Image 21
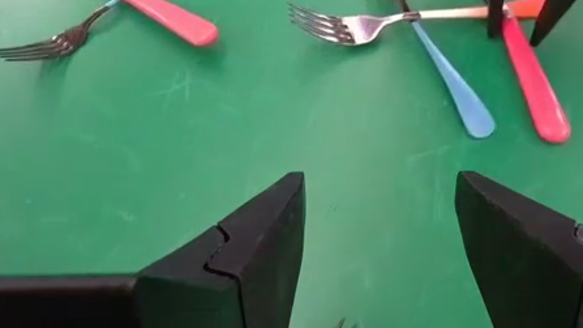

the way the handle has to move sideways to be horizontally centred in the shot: left.
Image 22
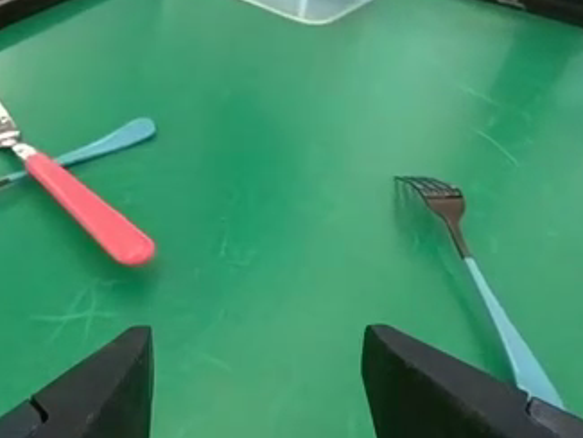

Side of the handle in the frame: left.
